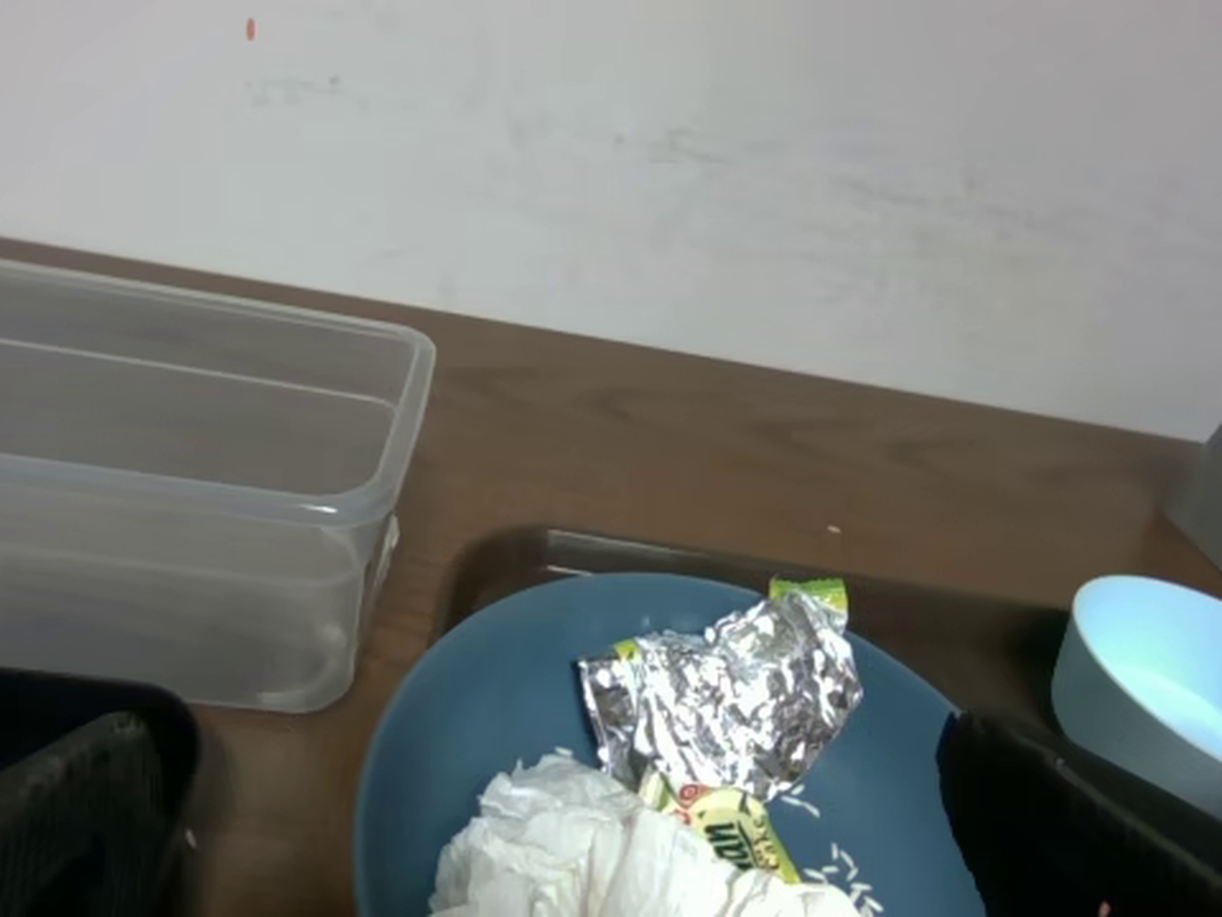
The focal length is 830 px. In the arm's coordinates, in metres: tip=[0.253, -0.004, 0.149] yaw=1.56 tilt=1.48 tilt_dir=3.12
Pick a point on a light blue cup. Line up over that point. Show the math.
Light blue cup: at (1195, 696)
Going straight down, the gripper lands: below the image
Gap right in the image ≈ 0.315 m
Gap up in the image ≈ 0.190 m
Image right, in the arm's axes = (cos(yaw), sin(yaw)) = (cos(1.56), sin(1.56)) = (0.011, 1.000)
Image up, in the arm's axes = (-sin(yaw), cos(yaw)) = (-1.000, 0.011)
Move = gap right × image right + gap up × image up = 0.315 × (0.011, 1.000) + 0.190 × (-1.000, 0.011) = (-0.187, 0.317) m
Goal = tip + move = (0.253, -0.004) + (-0.187, 0.317) = (0.066, 0.313) m
Distance to move = √((-0.187)² + 0.317²) = 0.368 m
Lined up before moving (within 0.02 m)? 0.368 ≥ 0.02, so no
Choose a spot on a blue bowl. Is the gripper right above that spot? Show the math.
Blue bowl: at (482, 714)
Going straight down, the gripper lands: below the image
Gap right in the image ≈ 0.005 m
Gap up in the image ≈ 0.125 m
Image right, in the arm's axes = (cos(yaw), sin(yaw)) = (cos(1.56), sin(1.56)) = (0.011, 1.000)
Image up, in the arm's axes = (-sin(yaw), cos(yaw)) = (-1.000, 0.011)
Move = gap right × image right + gap up × image up = 0.005 × (0.011, 1.000) + 0.125 × (-1.000, 0.011) = (-0.125, 0.006) m
Goal = tip + move = (0.253, -0.004) + (-0.125, 0.006) = (0.128, 0.002) m
Distance to move = √((-0.125)² + 0.006²) = 0.125 m
Lined up (within 0.02 m)? 0.125 ≥ 0.02, so no
